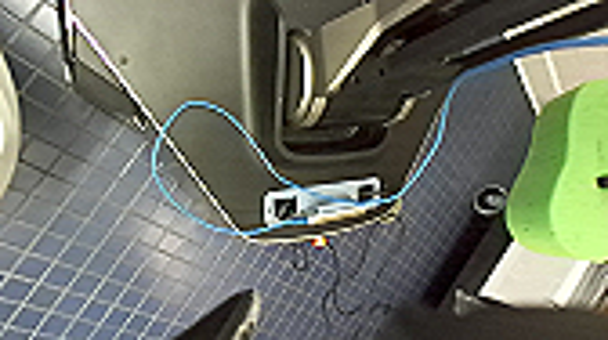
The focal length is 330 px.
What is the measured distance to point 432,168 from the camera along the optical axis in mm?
1173

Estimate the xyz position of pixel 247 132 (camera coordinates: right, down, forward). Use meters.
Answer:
(-0.070, -0.063, 0.438)

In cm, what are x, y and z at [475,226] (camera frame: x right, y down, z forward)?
(78.1, 20.9, 143.1)

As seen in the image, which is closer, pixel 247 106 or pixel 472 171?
pixel 247 106

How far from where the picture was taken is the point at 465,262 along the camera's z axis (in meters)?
1.468

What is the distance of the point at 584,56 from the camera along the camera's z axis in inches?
42.64

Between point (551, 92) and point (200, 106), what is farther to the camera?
point (551, 92)

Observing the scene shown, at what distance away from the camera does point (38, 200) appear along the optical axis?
61.2 centimetres

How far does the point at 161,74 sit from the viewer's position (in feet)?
1.229

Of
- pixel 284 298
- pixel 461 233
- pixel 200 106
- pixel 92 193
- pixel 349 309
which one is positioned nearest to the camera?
pixel 200 106

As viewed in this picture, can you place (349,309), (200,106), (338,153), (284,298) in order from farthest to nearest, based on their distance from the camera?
(349,309), (284,298), (338,153), (200,106)

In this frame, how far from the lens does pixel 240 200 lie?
450 mm

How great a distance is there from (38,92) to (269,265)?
0.659 meters

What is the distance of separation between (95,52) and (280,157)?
0.248m

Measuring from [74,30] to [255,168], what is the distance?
25.2cm

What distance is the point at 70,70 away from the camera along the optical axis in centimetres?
38.8

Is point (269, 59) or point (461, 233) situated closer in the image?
point (269, 59)

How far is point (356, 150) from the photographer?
0.515 meters

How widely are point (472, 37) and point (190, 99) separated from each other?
0.998 feet

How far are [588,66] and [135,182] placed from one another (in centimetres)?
145.6

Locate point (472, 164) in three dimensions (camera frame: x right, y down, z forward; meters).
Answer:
(0.692, -0.058, 1.295)

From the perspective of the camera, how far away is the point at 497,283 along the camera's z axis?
110.2cm

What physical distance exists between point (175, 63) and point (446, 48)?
29.2 cm
